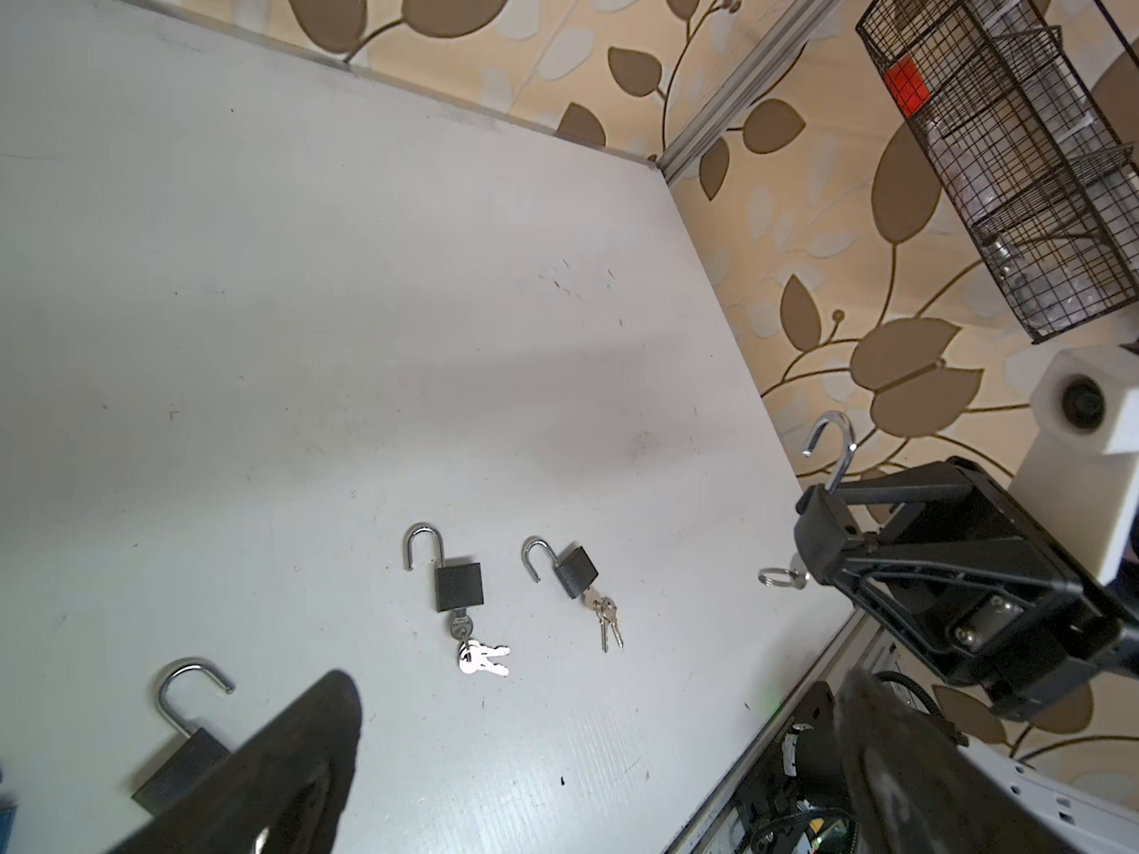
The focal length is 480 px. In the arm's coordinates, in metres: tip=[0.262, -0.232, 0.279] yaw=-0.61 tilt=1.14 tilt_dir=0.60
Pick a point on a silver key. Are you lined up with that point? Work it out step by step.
Silver key: at (476, 656)
Where the gripper would land if it went straight down: (314, 731)
Offset right in the image ≈ 0.091 m
Offset up in the image ≈ 0.042 m
Image right, in the arm's axes = (cos(yaw), sin(yaw)) = (cos(-0.61), sin(-0.61)) = (0.820, -0.573)
Image up, in the arm's axes = (-sin(yaw), cos(yaw)) = (0.573, 0.820)
Move = offset right × image right + offset up × image up = 0.091 × (0.820, -0.573) + 0.042 × (0.573, 0.820) = (0.099, -0.018) m
New position = tip + move = (0.262, -0.232) + (0.099, -0.018) = (0.361, -0.250) m
Length of the move = √(0.099² + (-0.018)²) = 0.101 m
Lined up (within 0.02 m)? 0.101 ≥ 0.02, so no
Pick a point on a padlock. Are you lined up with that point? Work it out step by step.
Padlock: at (201, 751)
Where the gripper would land if it went straight down: (314, 731)
Offset right in the image ≈ -0.050 m
Offset up in the image ≈ -0.008 m
Image right, in the arm's axes = (cos(yaw), sin(yaw)) = (cos(-0.61), sin(-0.61)) = (0.820, -0.573)
Image up, in the arm's axes = (-sin(yaw), cos(yaw)) = (0.573, 0.820)
Move = offset right × image right + offset up × image up = -0.050 × (0.820, -0.573) + (-0.008) × (0.573, 0.820) = (-0.046, 0.022) m
New position = tip + move = (0.262, -0.232) + (-0.046, 0.022) = (0.216, -0.210) m
Length of the move = √((-0.046)² + 0.022²) = 0.051 m
Lined up (within 0.02 m)? 0.051 ≥ 0.02, so no
